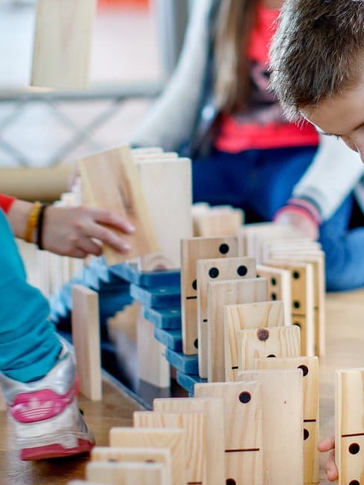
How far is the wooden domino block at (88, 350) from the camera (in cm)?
186.8
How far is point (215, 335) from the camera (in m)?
1.571
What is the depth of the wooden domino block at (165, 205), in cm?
190.8
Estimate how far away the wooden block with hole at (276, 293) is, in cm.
191.4
